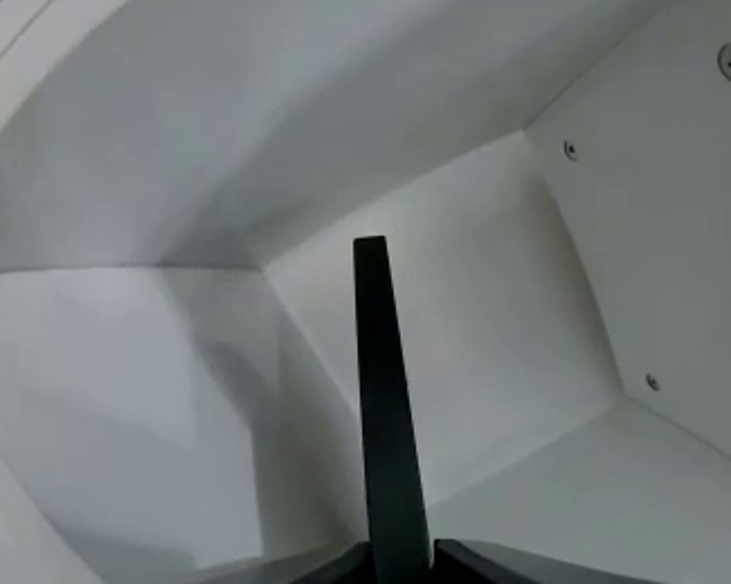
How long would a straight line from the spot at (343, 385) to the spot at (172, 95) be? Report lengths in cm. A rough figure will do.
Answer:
In the real scene, the spot at (343, 385) and the spot at (172, 95) are separated by 24 cm, point to point.
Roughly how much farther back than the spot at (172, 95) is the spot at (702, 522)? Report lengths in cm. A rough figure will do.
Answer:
Seen from the camera, the spot at (702, 522) lies further off than the spot at (172, 95) by about 5 cm.
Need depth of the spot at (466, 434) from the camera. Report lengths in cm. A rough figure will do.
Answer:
From the viewpoint of this photo, the spot at (466, 434) is 26 cm away.
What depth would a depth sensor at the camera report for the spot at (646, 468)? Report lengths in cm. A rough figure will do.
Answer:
Seen from the camera, the spot at (646, 468) lies at a depth of 16 cm.
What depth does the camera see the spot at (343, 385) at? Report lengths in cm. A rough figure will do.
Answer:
The z-distance from the camera to the spot at (343, 385) is 27 cm.
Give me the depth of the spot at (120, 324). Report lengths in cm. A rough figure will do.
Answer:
From where the picture was taken, the spot at (120, 324) is about 10 cm away.
